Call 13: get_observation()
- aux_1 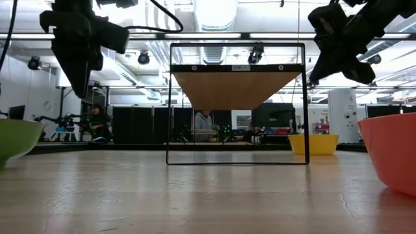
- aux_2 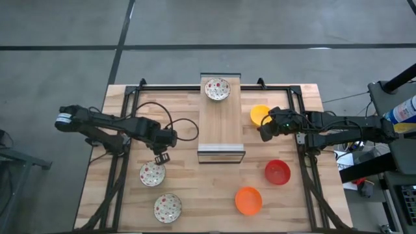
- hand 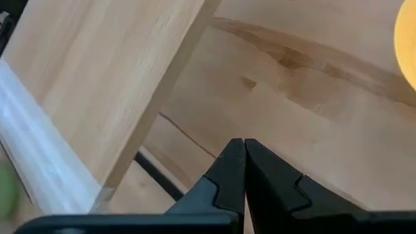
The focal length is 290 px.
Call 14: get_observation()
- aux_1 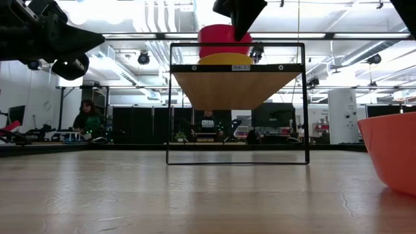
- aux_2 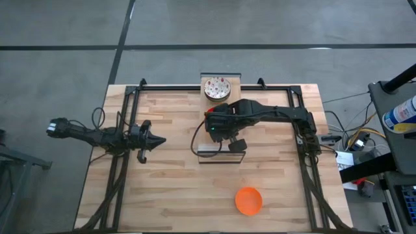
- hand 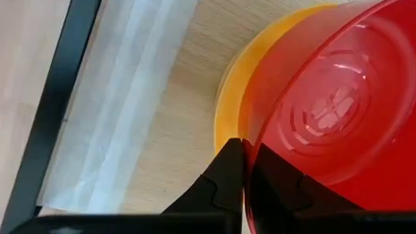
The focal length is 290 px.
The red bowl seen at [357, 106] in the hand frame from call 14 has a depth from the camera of one hundred forty-three millimetres.
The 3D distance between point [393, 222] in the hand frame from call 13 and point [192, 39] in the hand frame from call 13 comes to one hundred thirty-six millimetres.
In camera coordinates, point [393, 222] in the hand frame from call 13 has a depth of thirty-four millimetres.
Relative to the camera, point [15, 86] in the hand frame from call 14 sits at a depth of two hundred eighty-six millimetres.
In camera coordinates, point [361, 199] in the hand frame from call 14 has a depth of one hundred forty-seven millimetres.
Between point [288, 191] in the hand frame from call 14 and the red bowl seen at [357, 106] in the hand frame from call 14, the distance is ninety-seven millimetres.
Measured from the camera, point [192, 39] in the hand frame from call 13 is one hundred fifty-five millimetres away.
